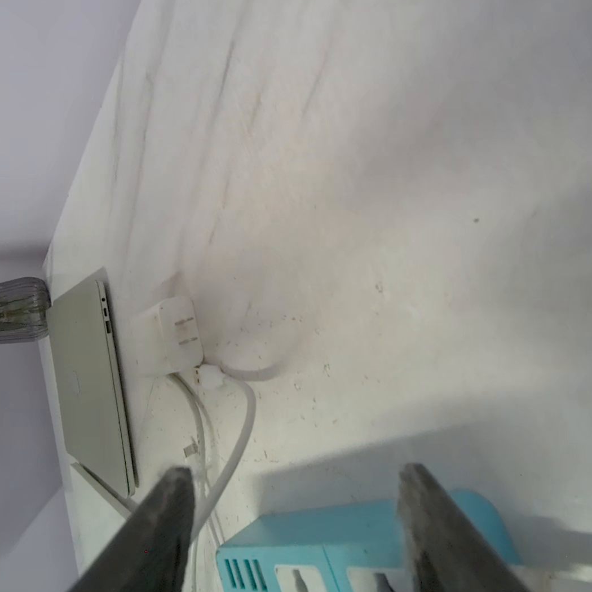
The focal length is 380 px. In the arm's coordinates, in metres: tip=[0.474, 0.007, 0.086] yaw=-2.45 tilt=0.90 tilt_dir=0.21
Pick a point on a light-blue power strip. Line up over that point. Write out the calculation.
Light-blue power strip: pixel (304, 563)
Spot straight below the gripper: (431, 406)
Offset right in the image: about -0.039 m
Offset up in the image: about -0.068 m
Image right, in the arm's axes = (cos(yaw), sin(yaw)) = (cos(-2.45), sin(-2.45)) = (-0.770, -0.638)
Image up, in the arm's axes = (-sin(yaw), cos(yaw)) = (0.638, -0.770)
Move = offset right * image right + offset up * image up = -0.039 * (-0.770, -0.638) + (-0.068) * (0.638, -0.770) = (-0.013, 0.077) m
Goal = tip + move = (0.474, 0.007) + (-0.013, 0.077) = (0.461, 0.084) m
Length of the move = sqrt((-0.013)^2 + 0.077^2) = 0.078 m
Lined up before the move (within 0.02 m)? 0.078 >= 0.02, so no
